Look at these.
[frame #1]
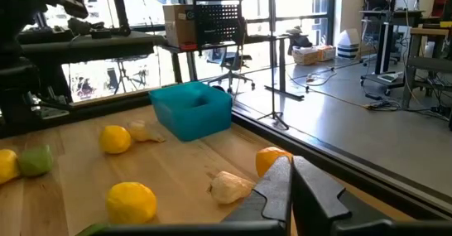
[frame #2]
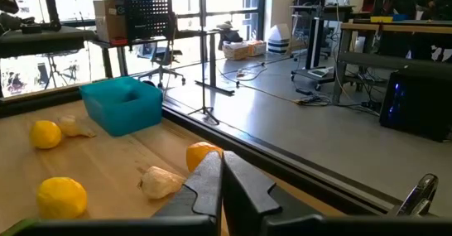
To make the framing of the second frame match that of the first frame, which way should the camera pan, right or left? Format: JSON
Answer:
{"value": "left"}
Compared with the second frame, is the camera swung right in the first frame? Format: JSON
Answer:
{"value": "no"}
